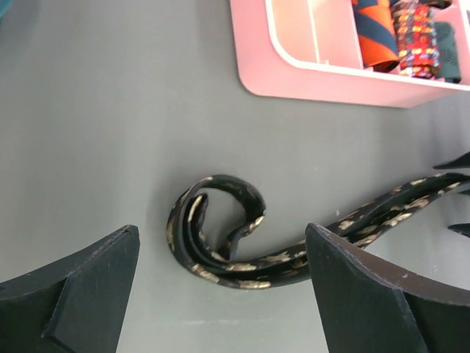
Tell me how far the end effector's fingertips are from the fabric at pixel (373, 19). A rough figure will do. Reply in plain English. Answer: It's 31 centimeters.
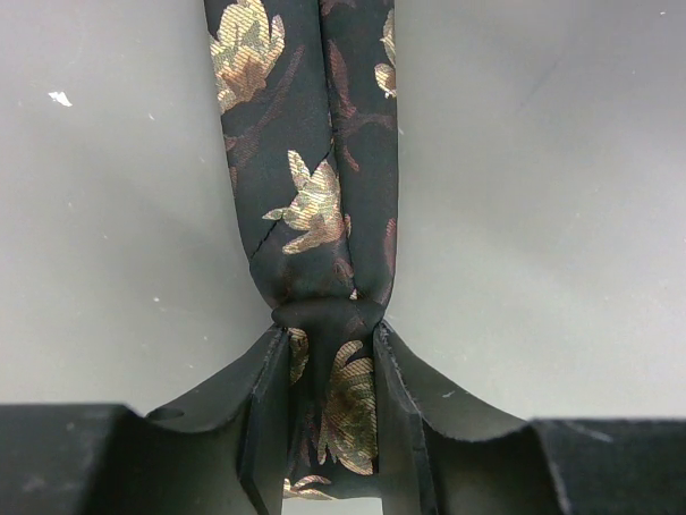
Tell me how far the end effector's fingertips are from the fabric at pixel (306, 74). A rough figure will do. Reply in plain English. Answer: It's 8 centimeters.
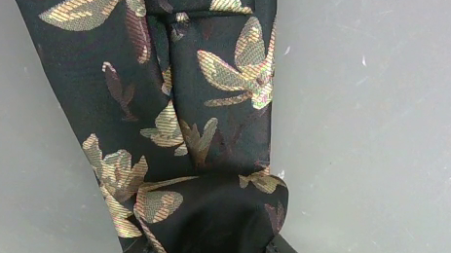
Tell me how far the end effector's fingertips are from the fabric at pixel (153, 38). A rough figure will do. Reply in plain English. Answer: It's 8 centimeters.
